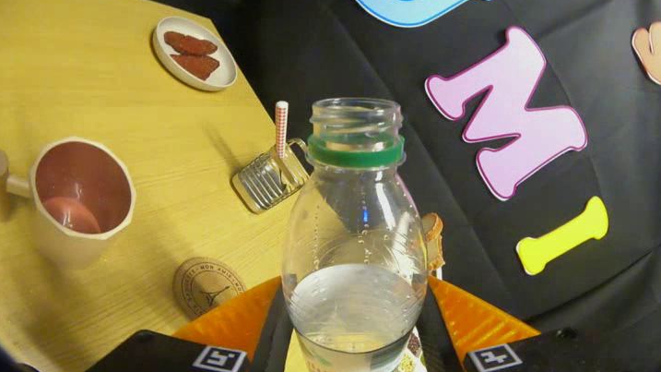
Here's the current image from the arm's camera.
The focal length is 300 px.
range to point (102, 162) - 168mm.
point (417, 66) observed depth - 573mm.
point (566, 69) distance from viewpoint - 483mm.
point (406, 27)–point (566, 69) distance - 397mm.
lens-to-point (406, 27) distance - 549mm.
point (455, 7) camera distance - 503mm.
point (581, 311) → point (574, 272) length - 197mm.
